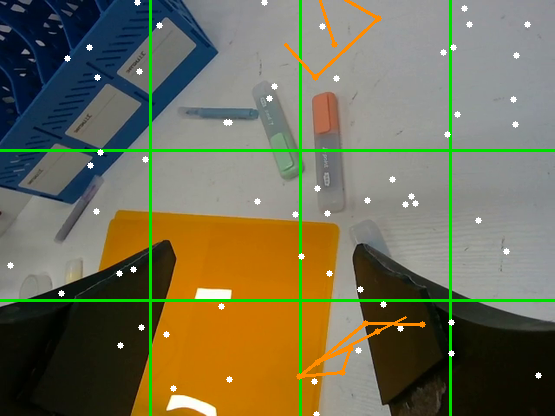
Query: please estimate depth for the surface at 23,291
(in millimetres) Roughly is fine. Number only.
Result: 498
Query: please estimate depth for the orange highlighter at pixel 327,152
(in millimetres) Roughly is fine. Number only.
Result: 315
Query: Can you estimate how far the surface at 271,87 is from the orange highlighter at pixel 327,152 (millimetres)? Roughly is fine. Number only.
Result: 110
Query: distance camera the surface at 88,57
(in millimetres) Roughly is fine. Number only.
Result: 360
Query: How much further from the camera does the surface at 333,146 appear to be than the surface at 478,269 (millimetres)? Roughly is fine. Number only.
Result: 70
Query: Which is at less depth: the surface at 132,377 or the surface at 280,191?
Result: surface at 132,377
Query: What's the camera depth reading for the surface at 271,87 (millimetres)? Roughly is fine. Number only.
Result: 370
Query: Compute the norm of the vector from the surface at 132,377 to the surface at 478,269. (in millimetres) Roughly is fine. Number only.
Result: 236
